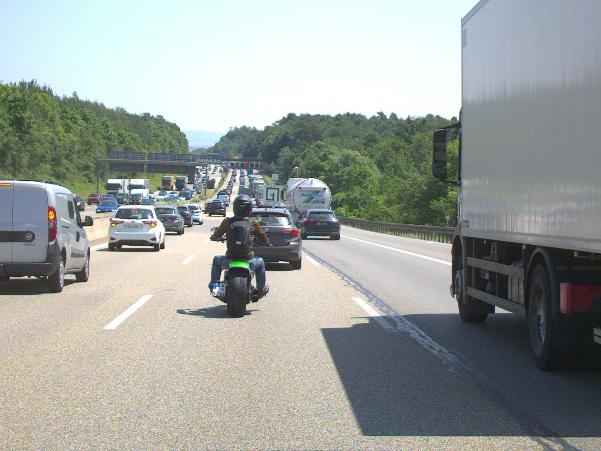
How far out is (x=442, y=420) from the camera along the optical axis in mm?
9345

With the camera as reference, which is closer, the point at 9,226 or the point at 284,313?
the point at 284,313

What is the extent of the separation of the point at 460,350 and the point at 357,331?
226 cm

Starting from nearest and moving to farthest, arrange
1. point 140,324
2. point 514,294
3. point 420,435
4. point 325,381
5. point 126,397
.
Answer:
point 420,435 → point 126,397 → point 325,381 → point 514,294 → point 140,324

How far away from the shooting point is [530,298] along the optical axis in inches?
522

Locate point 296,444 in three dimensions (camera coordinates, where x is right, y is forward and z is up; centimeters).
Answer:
(-2, 833, -141)

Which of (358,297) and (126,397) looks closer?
(126,397)

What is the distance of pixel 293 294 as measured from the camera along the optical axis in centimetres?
2254

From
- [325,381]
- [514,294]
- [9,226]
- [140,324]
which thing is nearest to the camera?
[325,381]

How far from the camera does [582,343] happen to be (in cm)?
1077

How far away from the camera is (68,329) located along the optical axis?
51.8ft

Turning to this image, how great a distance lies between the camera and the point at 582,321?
35.0 ft

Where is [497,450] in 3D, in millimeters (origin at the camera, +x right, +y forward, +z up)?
(1241, 8145, -1412)

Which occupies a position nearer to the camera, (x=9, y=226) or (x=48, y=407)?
(x=48, y=407)

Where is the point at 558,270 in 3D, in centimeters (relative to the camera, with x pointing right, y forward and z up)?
(239, 1197, -41)

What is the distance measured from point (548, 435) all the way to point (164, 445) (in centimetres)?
264

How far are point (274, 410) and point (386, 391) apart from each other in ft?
4.52

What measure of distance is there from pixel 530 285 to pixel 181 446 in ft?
19.7

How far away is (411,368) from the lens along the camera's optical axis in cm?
1237

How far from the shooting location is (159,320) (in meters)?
17.0

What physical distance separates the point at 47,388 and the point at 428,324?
7.53 meters

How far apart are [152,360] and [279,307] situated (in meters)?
7.06

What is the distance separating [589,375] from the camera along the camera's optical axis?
11214mm
